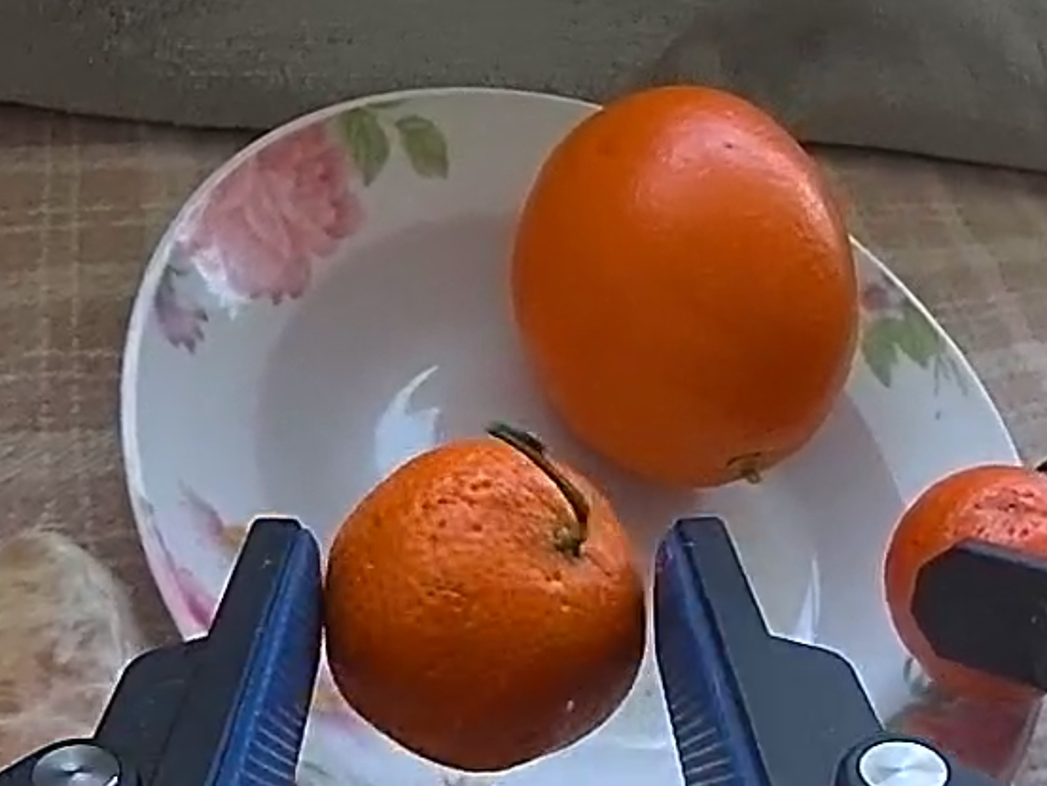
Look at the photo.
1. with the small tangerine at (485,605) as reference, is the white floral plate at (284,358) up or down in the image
up
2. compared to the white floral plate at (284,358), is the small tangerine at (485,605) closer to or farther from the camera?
closer
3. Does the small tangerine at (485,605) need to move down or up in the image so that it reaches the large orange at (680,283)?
up
